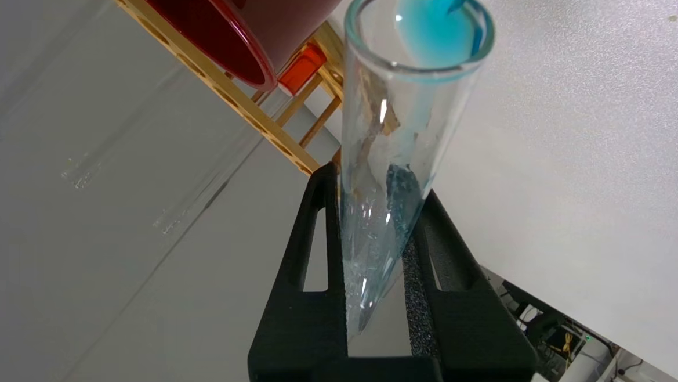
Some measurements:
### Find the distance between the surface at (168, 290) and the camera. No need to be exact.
Estimated at 0.52 m.

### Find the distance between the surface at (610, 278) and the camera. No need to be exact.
Estimated at 0.31 m.

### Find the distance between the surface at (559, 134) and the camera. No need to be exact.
Estimated at 0.20 m.

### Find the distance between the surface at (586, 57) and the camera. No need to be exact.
Estimated at 0.15 m.

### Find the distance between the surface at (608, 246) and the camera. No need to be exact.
Estimated at 0.27 m.

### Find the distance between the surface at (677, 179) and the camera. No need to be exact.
Estimated at 0.17 m.

